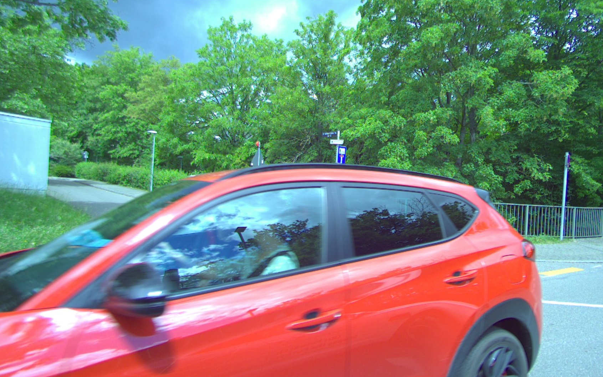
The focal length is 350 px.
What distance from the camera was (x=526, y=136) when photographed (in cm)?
1780

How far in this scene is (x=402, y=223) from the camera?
193 centimetres

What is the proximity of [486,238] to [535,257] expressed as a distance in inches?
18.3

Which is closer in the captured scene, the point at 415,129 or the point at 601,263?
the point at 601,263

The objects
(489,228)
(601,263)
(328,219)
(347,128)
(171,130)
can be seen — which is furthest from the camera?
(171,130)

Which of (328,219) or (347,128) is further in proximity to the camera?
(347,128)

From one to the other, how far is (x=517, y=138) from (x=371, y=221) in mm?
15312

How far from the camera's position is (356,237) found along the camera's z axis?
2.22 metres

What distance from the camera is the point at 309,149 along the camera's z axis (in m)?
22.2

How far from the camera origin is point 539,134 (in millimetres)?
14809

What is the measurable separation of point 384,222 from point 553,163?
16.5 metres

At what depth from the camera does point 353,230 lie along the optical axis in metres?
2.09

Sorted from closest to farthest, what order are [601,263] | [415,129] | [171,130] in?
[601,263] < [415,129] < [171,130]

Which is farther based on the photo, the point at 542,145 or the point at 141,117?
the point at 141,117

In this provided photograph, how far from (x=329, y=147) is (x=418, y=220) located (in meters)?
20.9

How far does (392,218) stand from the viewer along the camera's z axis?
2116 millimetres

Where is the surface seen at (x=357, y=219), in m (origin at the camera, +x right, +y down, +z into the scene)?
(0.36, 0.19, 2.25)

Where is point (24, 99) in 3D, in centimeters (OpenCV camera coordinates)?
(-1692, -520, 2208)

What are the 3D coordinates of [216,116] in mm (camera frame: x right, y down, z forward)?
(-6251, -5092, 26287)

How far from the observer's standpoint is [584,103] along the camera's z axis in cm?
1309

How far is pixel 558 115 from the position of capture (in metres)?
13.4

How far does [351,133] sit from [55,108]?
70.2 feet

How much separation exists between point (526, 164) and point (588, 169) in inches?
138
